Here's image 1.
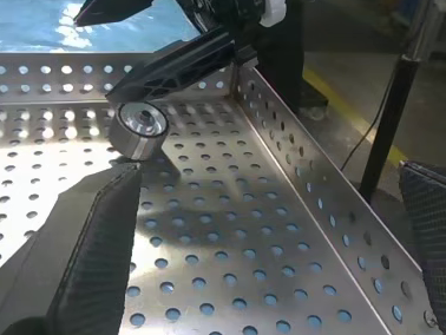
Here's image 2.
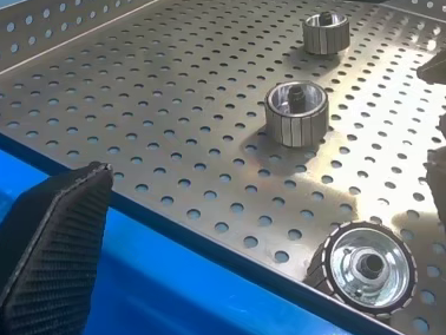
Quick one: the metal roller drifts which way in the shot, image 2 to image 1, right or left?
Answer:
left
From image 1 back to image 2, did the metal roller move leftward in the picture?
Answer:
no
